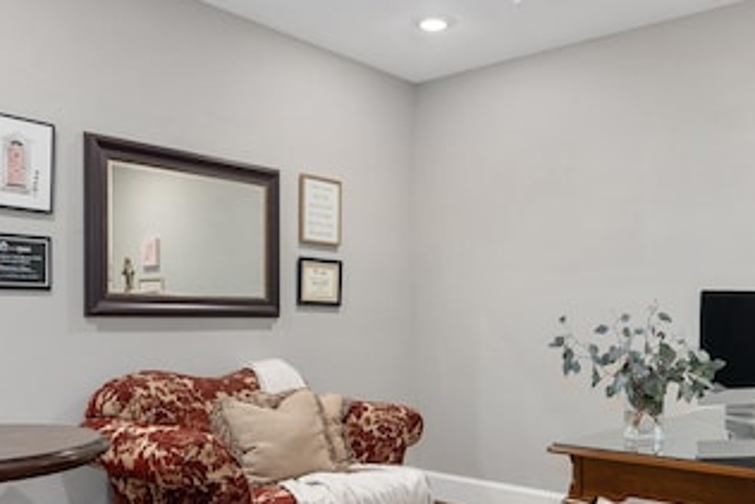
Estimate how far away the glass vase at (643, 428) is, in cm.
254.3
